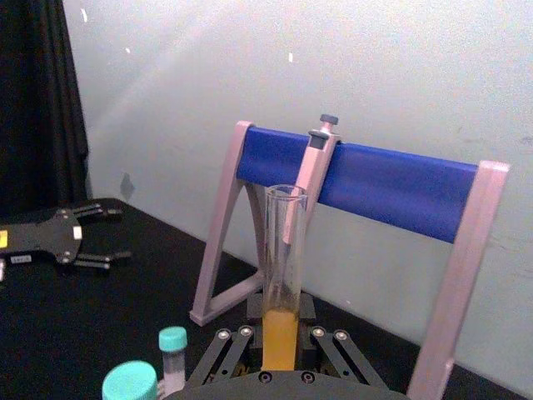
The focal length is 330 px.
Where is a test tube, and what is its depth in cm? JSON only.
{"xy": [286, 199], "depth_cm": 12.0}
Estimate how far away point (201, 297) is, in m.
0.46
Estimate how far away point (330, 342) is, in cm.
12.8
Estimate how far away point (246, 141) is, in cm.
41.9
